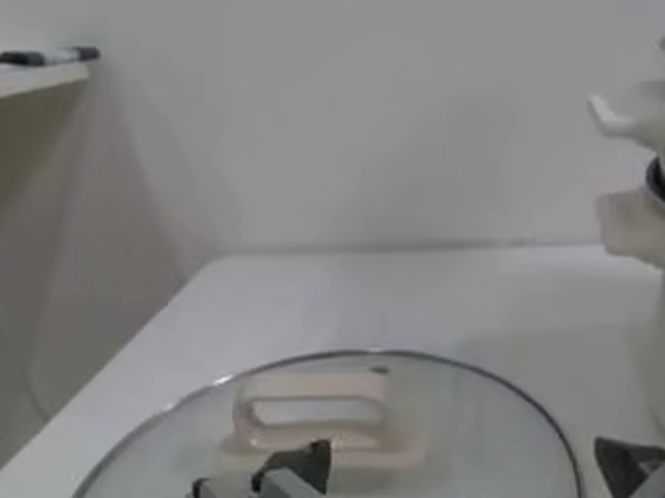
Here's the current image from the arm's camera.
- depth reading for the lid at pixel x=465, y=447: 38 centimetres
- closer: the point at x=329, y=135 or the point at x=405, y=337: the point at x=405, y=337
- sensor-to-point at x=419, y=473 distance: 36 centimetres
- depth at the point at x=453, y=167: 66 centimetres
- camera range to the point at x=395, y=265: 66 centimetres
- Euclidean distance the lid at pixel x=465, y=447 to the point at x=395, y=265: 30 centimetres
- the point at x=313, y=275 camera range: 66 centimetres
